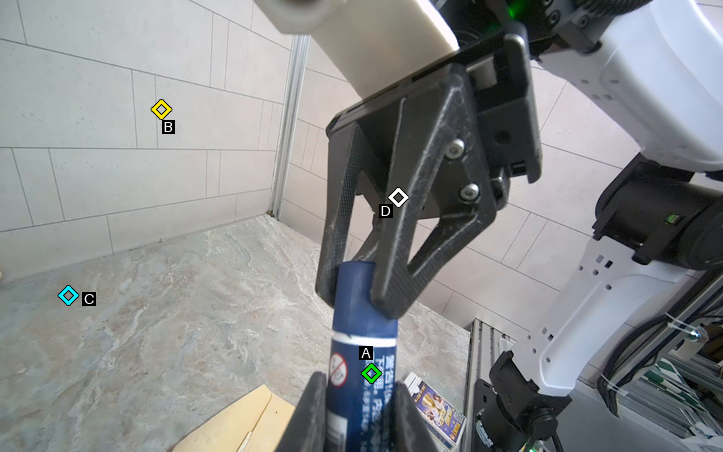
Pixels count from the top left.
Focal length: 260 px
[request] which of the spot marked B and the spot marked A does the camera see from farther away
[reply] The spot marked B.
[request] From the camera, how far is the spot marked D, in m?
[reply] Approximately 0.093 metres.
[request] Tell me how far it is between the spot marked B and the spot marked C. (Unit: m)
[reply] Close to 0.361 metres.
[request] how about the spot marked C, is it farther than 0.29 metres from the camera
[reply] yes
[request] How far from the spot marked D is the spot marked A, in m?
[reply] It comes to 0.056 metres.
